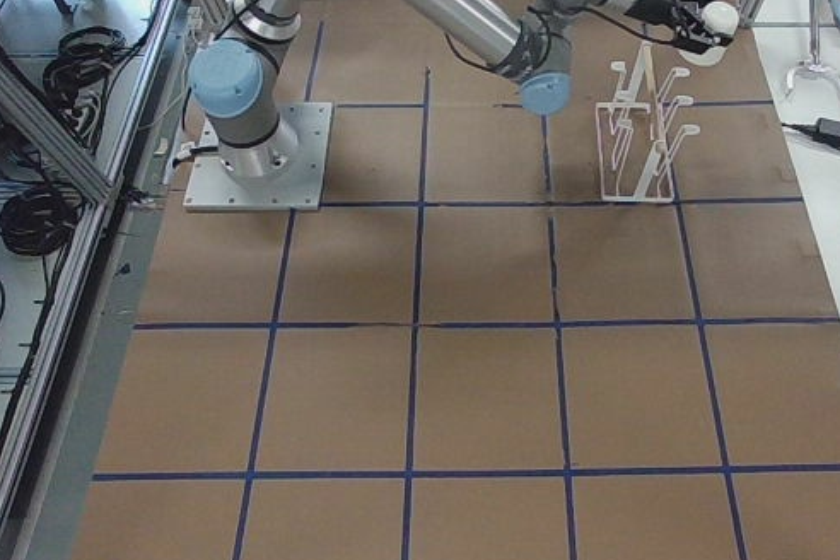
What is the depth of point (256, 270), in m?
1.115
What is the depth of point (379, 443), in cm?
96.8
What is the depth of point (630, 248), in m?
1.128
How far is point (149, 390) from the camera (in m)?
1.008
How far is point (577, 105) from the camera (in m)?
1.298
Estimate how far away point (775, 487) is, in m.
0.929
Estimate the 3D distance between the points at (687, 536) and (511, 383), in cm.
33.1
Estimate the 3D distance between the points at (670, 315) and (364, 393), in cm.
52.2
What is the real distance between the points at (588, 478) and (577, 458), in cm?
3.2
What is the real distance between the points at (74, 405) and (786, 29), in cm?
215.8
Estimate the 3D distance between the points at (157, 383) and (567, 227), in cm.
73.7
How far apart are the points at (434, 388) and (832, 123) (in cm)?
100.1
